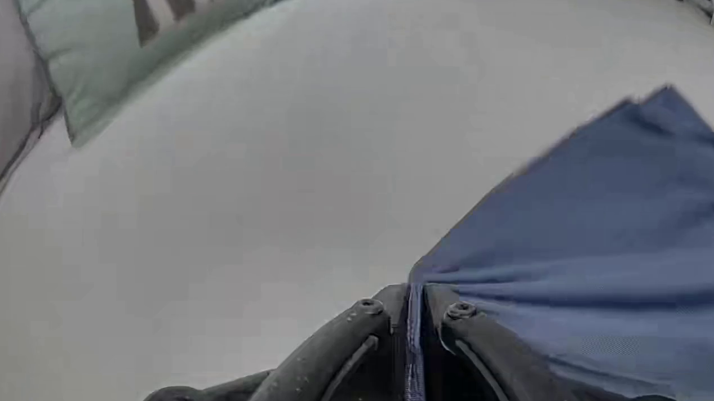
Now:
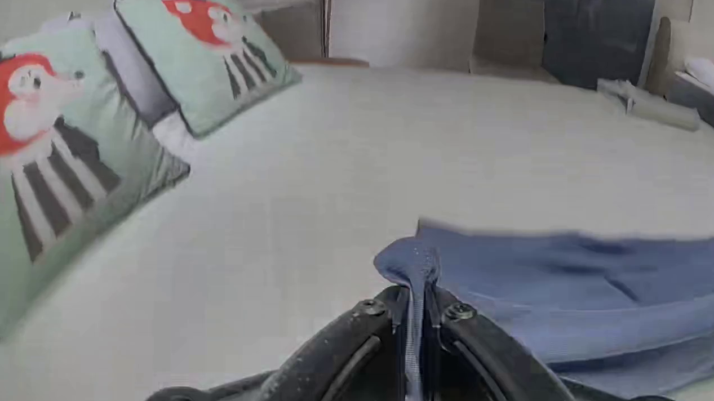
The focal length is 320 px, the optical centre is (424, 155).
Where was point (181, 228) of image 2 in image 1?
[319, 18]
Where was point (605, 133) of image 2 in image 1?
[694, 30]
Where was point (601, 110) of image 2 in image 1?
[686, 19]
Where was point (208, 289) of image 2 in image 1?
[363, 54]
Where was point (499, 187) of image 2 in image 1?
[615, 32]
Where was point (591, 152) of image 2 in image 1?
[684, 37]
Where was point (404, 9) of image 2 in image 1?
out of view
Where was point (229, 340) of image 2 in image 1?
[397, 87]
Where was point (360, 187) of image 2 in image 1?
[495, 6]
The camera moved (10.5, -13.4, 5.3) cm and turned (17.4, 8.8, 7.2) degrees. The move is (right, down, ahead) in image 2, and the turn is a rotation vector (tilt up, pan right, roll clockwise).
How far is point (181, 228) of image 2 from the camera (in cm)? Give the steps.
Same point in image 1: (319, 18)
Lens distortion: too large to triangulate
Estimated depth ≈ 33.1 cm
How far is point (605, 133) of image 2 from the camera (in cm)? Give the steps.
Same point in image 1: (694, 30)
Lens distortion: too large to triangulate
Estimated depth ≈ 68.5 cm
